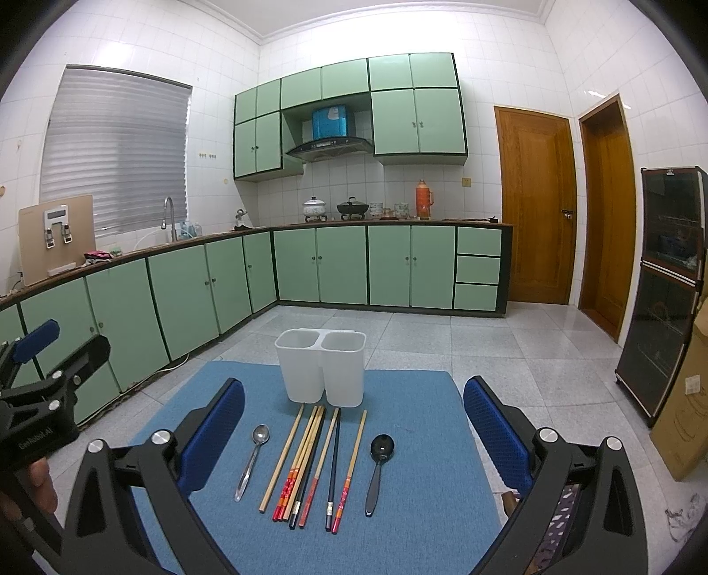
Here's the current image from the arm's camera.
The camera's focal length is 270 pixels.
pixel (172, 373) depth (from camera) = 140.8 centimetres
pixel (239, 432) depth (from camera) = 38.7 centimetres
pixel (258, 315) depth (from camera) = 237.5 centimetres
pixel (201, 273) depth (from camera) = 165.0 centimetres
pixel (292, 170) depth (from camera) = 254.2 centimetres
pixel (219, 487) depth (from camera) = 27.3 centimetres
